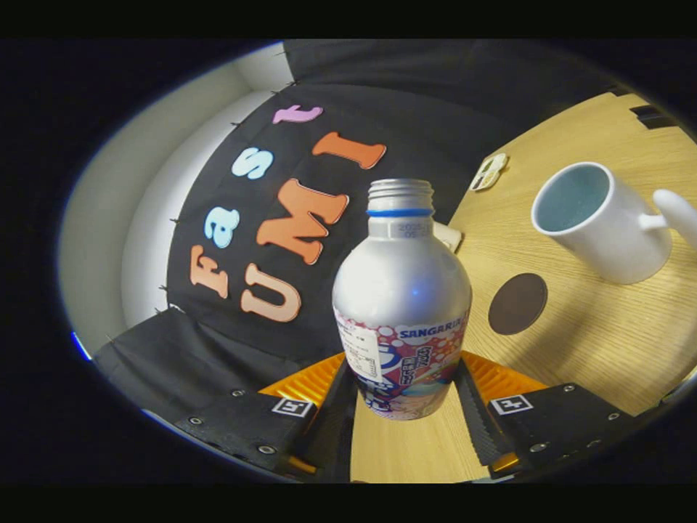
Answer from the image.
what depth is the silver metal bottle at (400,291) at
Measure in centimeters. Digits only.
8.3
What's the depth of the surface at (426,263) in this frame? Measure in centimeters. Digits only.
8.6
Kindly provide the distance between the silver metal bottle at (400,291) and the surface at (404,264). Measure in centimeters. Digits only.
1.2
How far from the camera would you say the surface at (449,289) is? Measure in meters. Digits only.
0.084
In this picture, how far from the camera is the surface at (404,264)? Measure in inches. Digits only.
3.4
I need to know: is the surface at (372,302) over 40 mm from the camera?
yes
